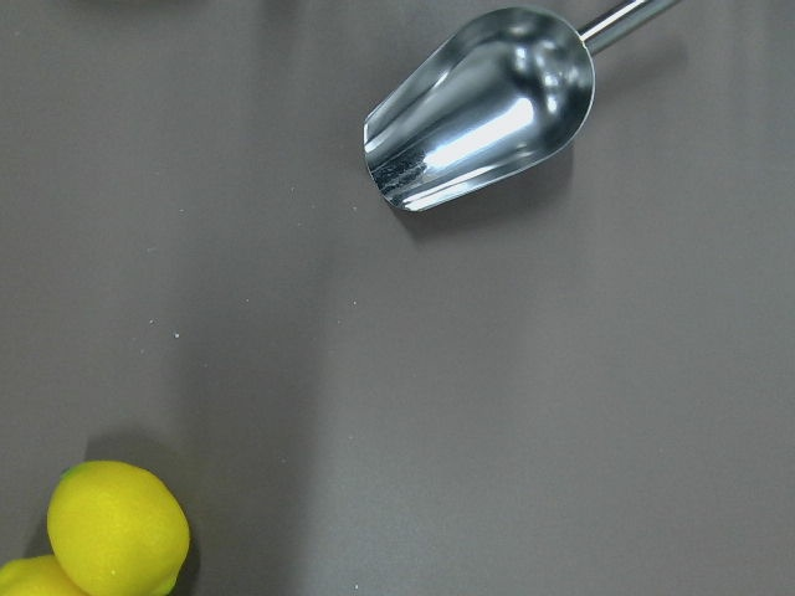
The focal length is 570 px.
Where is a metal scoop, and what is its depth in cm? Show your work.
Location: (478, 111)
Opposite edges: (467, 24), (568, 142)
Size in pixels = √((568 − 467)² + (142 − 24)²) = 155 px
Real size ≈ 9.5 cm
Depth = focal length × real size / size in pixels = 570 × 9.5 / 155 = 34.9 cm
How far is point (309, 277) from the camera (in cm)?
37.4
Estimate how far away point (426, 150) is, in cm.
35.8
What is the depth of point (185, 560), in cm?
36.5
